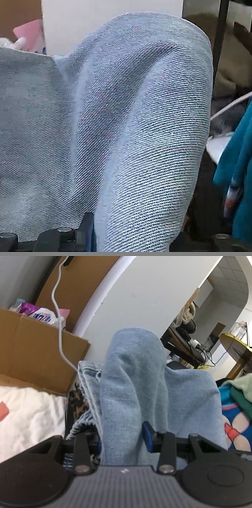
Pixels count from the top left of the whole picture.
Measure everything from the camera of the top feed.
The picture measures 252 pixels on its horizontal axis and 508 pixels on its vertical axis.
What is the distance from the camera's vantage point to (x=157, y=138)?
0.10 metres

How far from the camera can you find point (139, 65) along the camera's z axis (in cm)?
12.5

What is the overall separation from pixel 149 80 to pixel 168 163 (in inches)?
1.60

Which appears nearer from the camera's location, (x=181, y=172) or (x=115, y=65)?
(x=181, y=172)

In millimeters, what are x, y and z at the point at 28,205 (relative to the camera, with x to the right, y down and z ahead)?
(-55, 44, 138)

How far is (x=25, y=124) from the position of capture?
6.15 inches

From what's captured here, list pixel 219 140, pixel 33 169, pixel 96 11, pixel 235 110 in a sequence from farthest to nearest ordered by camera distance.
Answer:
1. pixel 235 110
2. pixel 219 140
3. pixel 96 11
4. pixel 33 169

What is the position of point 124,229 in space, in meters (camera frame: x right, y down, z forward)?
(0.000, 0.035, 0.087)

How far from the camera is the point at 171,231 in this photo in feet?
0.28

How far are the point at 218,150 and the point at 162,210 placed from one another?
51.1 centimetres

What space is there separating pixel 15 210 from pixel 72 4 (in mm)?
379

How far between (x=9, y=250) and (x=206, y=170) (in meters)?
0.38

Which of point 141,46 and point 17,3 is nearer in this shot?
point 141,46

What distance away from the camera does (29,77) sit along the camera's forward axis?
165 mm

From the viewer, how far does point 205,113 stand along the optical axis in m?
0.11

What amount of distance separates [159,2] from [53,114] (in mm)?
344

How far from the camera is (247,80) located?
0.75m

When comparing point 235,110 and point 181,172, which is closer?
point 181,172

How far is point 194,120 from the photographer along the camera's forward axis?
10.5cm

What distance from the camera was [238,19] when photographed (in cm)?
90.5

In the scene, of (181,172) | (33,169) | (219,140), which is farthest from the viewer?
(219,140)

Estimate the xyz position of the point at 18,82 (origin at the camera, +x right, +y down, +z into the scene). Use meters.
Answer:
(-0.068, -0.029, 0.162)
